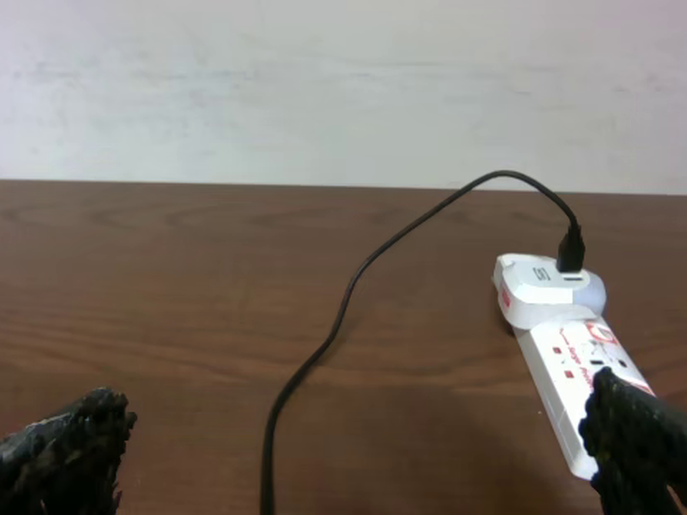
**Question:** Work out how far the socket located at x=563, y=352 is from the camera's viewpoint. Measure in inches. Roughly is fine.
**Answer:** 12

**Question:** Checking: how far is the point at x=69, y=236 from my camera right now, in inches? Roughly is fine.
**Answer:** 20

**Question:** How far apart, point to point, are the point at x=591, y=46 and the socket located at x=563, y=352, in inches? Roughly is fine.
**Answer:** 15

**Question:** how far past the point at x=149, y=293 is the point at x=471, y=148, depth-wise
Measure in inches. Roughly is fine.
**Answer:** 7

**Question:** Depth reading at the point at x=591, y=46, in inches? Roughly is fine.
**Answer:** 20

**Question:** Is the camera closer to the point at x=604, y=109 than to the point at x=630, y=379?
**Answer:** no

**Question:** The point at x=69, y=236 to the point at x=149, y=293, how far, in inches? Roughly is fine.
**Answer:** 7

